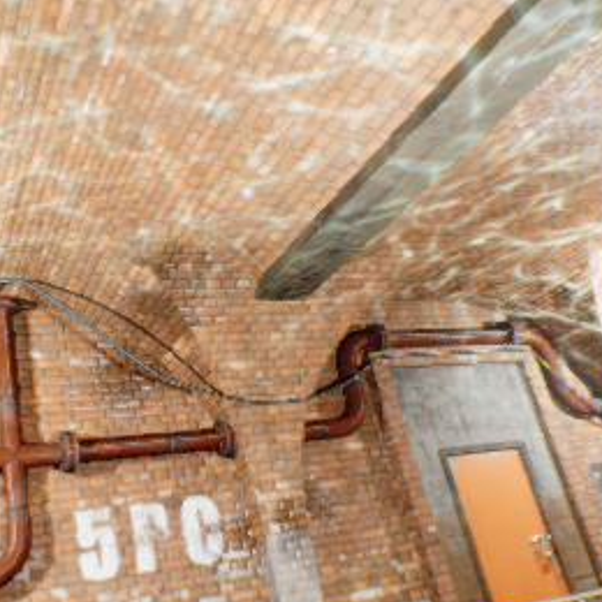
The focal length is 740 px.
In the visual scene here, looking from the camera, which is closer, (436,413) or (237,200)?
(237,200)

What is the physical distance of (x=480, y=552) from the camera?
329 inches

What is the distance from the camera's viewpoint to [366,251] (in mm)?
7316

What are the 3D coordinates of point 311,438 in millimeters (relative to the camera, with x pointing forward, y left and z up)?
(7897, -49, -1436)

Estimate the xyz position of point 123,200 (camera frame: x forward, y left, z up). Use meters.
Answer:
(5.76, 1.44, 0.81)

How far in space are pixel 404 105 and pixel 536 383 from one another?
560 centimetres

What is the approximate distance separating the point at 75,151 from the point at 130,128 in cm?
45

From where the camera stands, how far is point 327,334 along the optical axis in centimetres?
771

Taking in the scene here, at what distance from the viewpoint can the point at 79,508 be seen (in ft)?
21.4

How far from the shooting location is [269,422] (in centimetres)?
745

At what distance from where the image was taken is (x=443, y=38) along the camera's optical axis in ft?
15.1

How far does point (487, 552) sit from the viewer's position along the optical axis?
839cm

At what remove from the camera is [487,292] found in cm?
977

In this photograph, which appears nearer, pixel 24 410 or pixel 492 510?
pixel 24 410

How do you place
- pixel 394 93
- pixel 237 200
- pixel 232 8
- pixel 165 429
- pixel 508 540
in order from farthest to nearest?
1. pixel 508 540
2. pixel 165 429
3. pixel 237 200
4. pixel 394 93
5. pixel 232 8

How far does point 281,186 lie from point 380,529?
13.2ft

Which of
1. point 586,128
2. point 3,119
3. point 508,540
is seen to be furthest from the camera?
point 508,540

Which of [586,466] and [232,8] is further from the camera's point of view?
[586,466]

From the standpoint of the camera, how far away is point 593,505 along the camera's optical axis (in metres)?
9.49

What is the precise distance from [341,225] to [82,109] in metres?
2.33

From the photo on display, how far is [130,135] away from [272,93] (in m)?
1.03

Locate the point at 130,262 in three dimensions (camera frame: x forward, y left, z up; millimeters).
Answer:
(6385, 1532, 343)

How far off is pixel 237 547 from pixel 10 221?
3.74 meters
